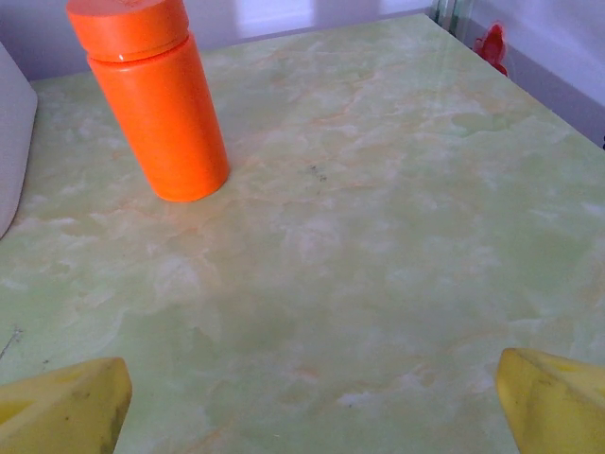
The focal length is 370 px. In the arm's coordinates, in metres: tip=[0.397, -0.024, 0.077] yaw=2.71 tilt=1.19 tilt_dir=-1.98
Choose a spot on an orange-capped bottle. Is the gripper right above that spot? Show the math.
Orange-capped bottle: pixel (137, 42)
Going straight down, the gripper lands at: (322, 439)
Gap right in the image ~ -0.071 m
Gap up in the image ~ 0.131 m
Image right, in the arm's axes = (cos(yaw), sin(yaw)) = (cos(2.71), sin(2.71)) = (-0.908, 0.418)
Image up, in the arm's axes = (-sin(yaw), cos(yaw)) = (-0.418, -0.908)
Move = gap right * image right + gap up * image up = -0.071 * (-0.908, 0.418) + 0.131 * (-0.418, -0.908) = (0.010, -0.149) m
Target = tip + move = (0.397, -0.024) + (0.010, -0.149) = (0.407, -0.173) m
Length of the move = sqrt(0.010**2 + (-0.149)**2) = 0.149 m
Lined up (within 0.02 m)? 0.149 >= 0.02, so no
